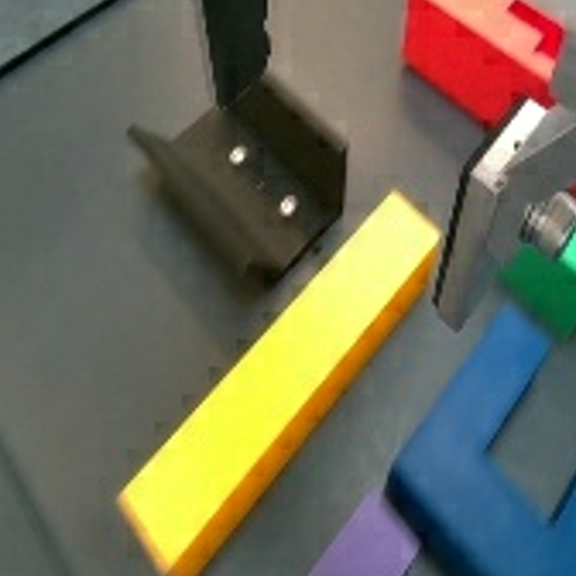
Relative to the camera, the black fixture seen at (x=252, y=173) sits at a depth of 37.8 cm.
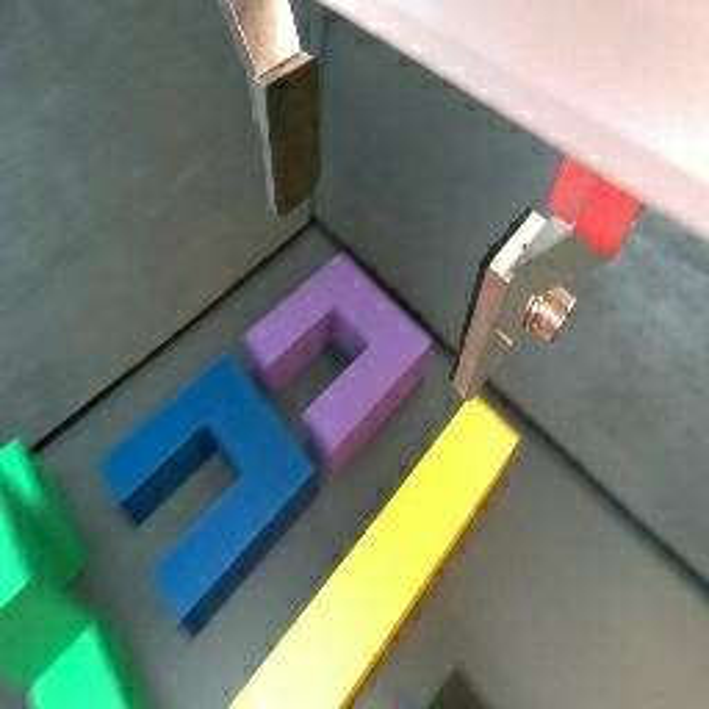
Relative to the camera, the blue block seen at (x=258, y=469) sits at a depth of 27.4 cm.
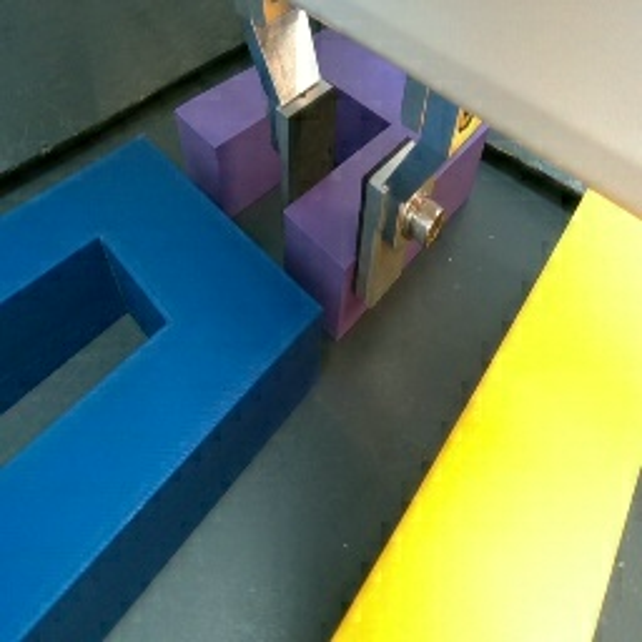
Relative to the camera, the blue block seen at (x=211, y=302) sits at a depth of 11.8 cm.
